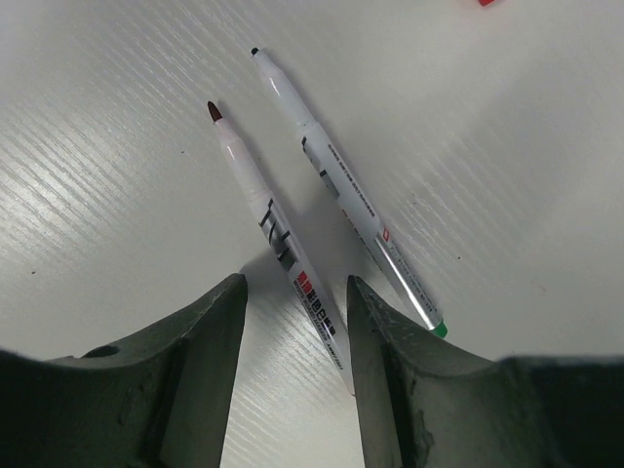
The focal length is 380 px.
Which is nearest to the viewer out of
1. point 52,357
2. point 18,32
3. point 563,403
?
point 563,403

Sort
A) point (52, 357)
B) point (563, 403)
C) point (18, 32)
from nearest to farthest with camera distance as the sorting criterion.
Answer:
1. point (563, 403)
2. point (18, 32)
3. point (52, 357)

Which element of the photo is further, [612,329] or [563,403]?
[612,329]

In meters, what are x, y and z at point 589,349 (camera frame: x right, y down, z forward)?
(0.128, 0.052, 0.173)

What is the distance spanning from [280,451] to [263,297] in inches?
3.10

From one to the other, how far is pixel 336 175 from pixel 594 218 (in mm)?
109

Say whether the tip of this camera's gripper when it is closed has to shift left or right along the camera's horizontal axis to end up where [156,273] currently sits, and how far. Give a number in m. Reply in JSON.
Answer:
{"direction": "left", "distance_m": 0.060}

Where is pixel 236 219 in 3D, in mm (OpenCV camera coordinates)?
(-28, -6, 142)

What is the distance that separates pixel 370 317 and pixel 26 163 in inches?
4.99

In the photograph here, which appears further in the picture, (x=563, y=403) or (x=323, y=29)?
(x=323, y=29)

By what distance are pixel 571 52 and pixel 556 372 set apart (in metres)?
0.15

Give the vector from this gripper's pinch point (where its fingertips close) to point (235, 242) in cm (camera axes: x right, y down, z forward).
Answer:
(-3.0, -1.7, -0.5)

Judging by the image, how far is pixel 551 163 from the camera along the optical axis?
14.6cm

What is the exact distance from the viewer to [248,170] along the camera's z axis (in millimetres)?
136

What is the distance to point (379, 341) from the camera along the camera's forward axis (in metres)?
0.08

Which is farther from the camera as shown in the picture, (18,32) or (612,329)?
(612,329)

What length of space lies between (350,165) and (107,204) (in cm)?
8.9

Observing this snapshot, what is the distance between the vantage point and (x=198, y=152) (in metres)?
0.13

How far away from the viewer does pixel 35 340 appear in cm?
15.0

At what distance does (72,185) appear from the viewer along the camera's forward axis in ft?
0.44

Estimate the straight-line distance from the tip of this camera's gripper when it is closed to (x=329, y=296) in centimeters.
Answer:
0.9

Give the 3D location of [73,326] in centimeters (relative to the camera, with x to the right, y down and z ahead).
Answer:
(-9.4, 3.5, 14.9)

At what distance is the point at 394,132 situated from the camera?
137 millimetres

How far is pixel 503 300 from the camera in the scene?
16.2cm

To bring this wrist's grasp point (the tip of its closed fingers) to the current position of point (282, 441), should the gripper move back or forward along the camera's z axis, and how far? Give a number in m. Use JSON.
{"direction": "forward", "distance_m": 0.024}

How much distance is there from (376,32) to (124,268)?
124 millimetres

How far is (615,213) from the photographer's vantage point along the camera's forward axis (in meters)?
0.15
